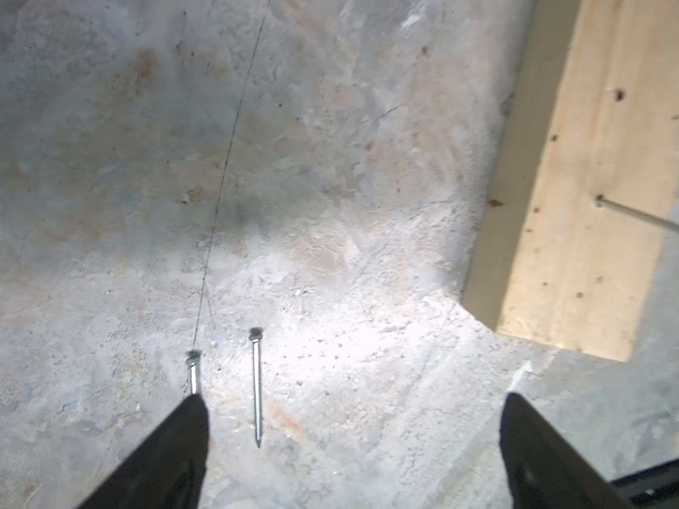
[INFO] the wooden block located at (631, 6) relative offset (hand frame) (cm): right 13.2, up 8.7, forward 13.0
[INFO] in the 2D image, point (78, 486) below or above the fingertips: below
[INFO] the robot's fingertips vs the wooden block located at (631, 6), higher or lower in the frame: lower
